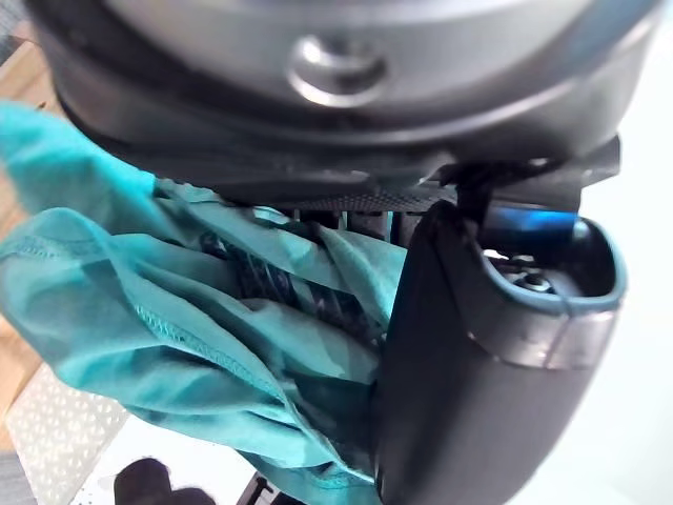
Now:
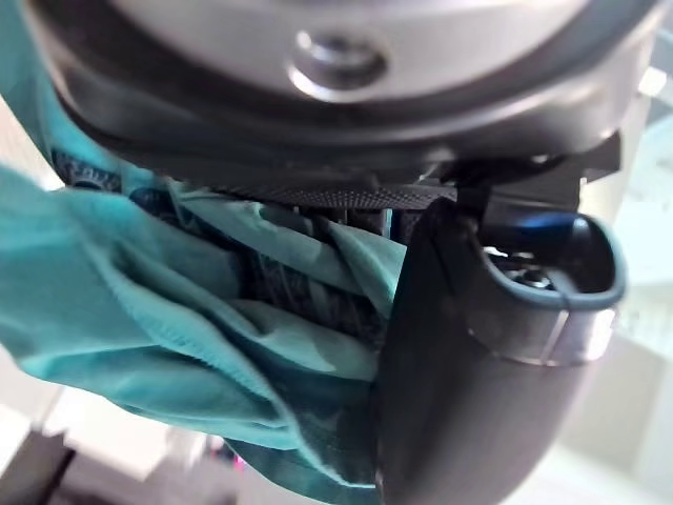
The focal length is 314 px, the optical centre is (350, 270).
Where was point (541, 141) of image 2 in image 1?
on the gripper
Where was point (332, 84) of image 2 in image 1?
moved
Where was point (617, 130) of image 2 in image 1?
on the gripper
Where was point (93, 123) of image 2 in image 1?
on the gripper
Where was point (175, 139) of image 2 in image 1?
on the gripper
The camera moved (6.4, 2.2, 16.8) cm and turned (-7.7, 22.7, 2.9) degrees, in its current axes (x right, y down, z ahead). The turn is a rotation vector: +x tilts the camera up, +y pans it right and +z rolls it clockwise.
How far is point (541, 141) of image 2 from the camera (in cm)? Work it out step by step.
In image 1: it moves with the camera, so can't triangulate
Estimated depth ≈ 5.1 cm
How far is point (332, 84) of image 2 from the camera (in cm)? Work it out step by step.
In image 1: it moved, so can't triangulate
Estimated depth ≈ 4.5 cm
